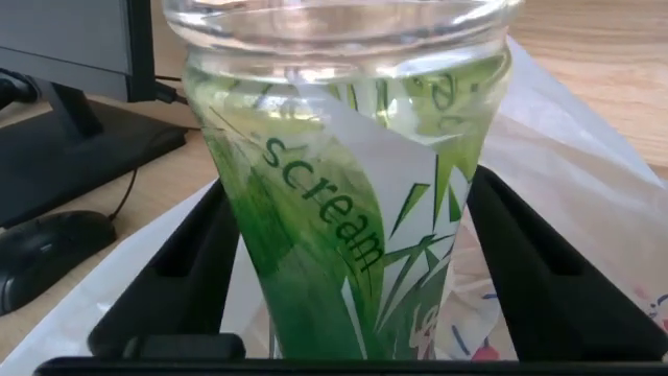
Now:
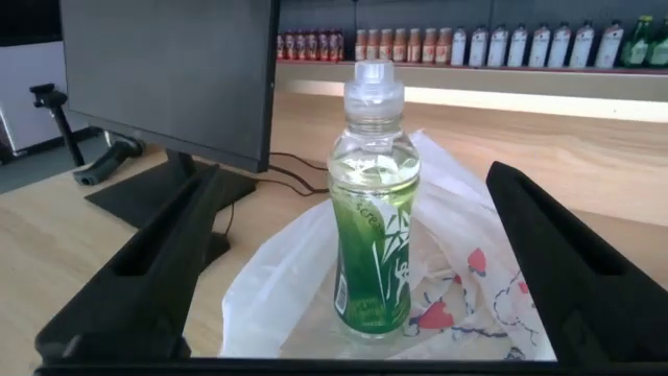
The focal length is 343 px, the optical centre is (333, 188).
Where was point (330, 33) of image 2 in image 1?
out of view
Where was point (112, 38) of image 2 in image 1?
out of view
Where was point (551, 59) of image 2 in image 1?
out of view
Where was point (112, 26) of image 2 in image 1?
out of view
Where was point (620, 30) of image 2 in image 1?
out of view
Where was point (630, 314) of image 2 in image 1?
on the gripper
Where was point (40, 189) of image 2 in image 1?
out of view
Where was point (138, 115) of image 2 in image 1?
out of view
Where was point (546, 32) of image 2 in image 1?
out of view
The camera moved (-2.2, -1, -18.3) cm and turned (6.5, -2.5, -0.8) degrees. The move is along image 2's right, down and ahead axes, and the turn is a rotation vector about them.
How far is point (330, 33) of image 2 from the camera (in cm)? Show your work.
Match in image 1: out of view, so can't triangulate
Depth ≈ 191.1 cm
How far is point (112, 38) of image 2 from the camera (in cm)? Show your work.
Match in image 1: out of view, so can't triangulate
Depth ≈ 45.4 cm
